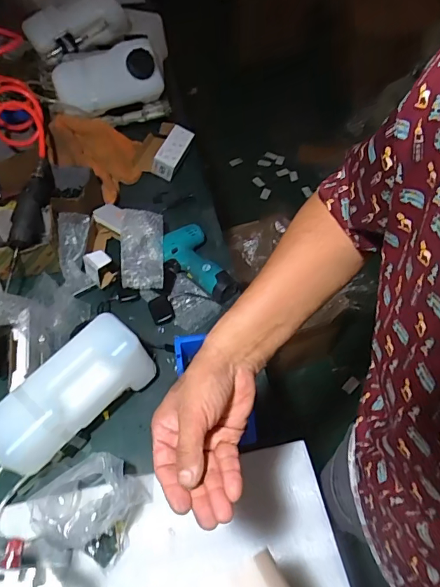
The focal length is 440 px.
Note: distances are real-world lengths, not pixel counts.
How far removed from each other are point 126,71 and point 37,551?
1019 mm

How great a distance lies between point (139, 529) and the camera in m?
0.65

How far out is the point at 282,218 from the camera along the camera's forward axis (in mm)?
1493

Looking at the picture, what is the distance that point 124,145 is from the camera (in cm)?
114.7

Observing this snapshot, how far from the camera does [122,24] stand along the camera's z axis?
130.4cm

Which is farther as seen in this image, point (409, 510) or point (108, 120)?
point (108, 120)

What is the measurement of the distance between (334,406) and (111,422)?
998mm

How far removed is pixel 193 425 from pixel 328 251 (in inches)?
8.49

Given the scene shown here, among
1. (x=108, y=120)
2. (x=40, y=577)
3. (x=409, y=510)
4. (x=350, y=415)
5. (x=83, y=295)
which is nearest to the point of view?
(x=409, y=510)

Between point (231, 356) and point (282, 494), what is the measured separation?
364mm

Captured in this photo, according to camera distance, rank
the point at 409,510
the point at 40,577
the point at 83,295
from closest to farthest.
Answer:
the point at 409,510, the point at 40,577, the point at 83,295

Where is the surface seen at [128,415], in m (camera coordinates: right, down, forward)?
(-0.157, 0.209, 0.759)

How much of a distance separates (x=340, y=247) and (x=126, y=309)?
0.54 meters

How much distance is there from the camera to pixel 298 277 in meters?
0.45

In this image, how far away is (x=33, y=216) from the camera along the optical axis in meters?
0.86

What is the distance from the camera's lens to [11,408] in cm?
64.2

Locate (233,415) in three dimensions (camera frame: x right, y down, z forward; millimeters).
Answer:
(13, 118, 429)

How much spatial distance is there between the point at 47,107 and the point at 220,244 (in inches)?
23.26

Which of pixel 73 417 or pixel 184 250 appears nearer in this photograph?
pixel 73 417

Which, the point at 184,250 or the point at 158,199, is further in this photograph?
the point at 158,199

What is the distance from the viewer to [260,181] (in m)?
2.21

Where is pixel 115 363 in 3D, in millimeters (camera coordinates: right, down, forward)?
(-162, 109, 688)

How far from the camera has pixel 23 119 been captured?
106.2 cm
